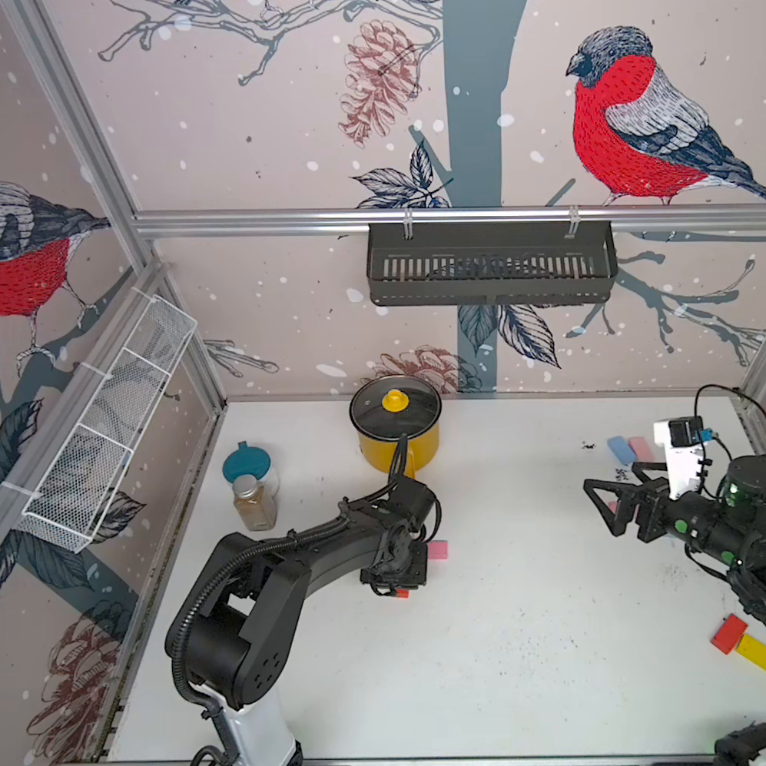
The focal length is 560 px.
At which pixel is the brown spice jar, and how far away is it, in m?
(253, 501), 0.962 m
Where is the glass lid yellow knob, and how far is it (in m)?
(389, 407), 1.035 m
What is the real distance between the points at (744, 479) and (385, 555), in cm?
41.6
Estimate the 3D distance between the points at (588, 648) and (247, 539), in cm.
58.8
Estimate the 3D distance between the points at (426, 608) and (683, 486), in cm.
46.8
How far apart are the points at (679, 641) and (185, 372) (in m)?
1.073
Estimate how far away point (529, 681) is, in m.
0.850
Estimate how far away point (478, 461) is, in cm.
112.0
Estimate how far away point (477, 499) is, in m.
1.059
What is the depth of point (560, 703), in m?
0.832
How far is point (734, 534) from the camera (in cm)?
59.4
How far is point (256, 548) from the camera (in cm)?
52.1
